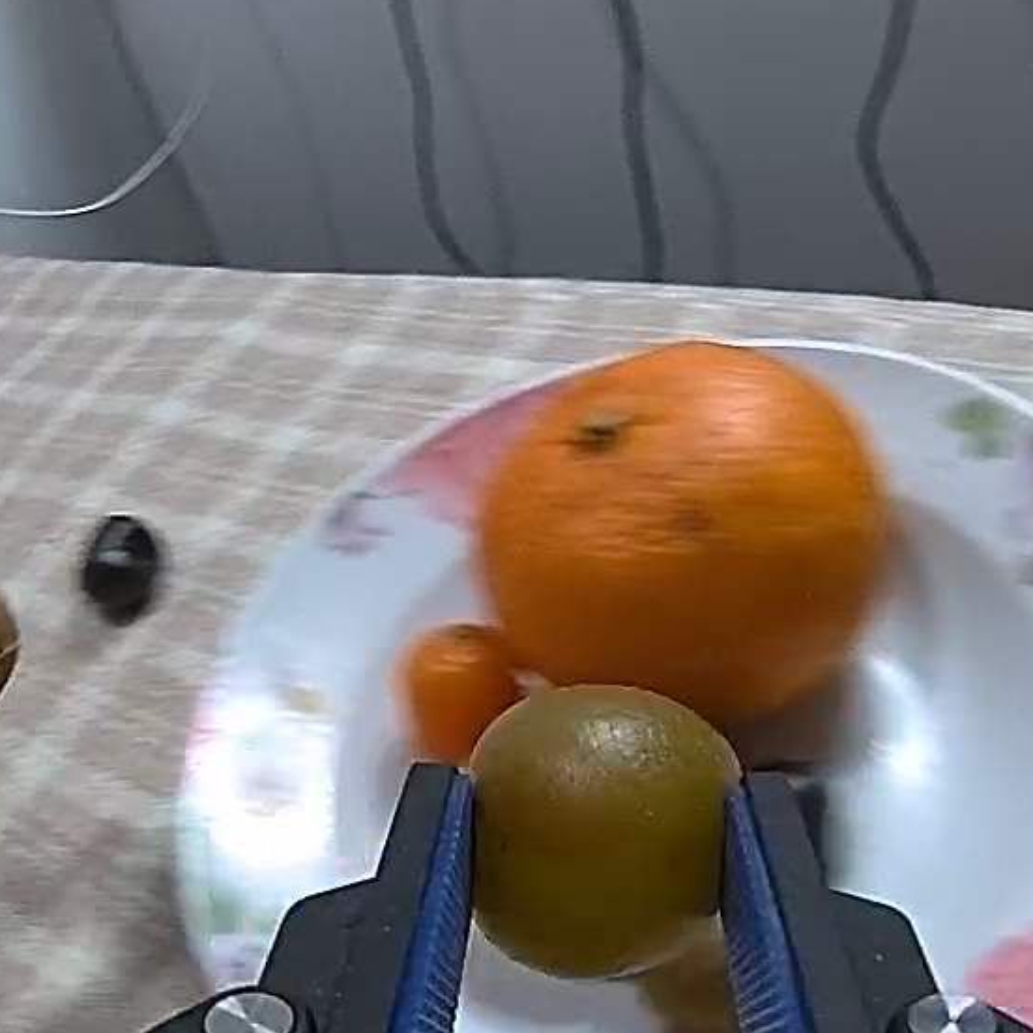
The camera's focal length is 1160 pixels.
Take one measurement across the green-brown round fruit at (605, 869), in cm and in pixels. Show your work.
Actual size ≈ 3.2 cm
Endpoints: (605, 685), (605, 975)
Size in pixels = 975 - 685 = 290 px
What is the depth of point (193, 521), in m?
0.30
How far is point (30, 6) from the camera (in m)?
0.53
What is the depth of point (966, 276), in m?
0.48
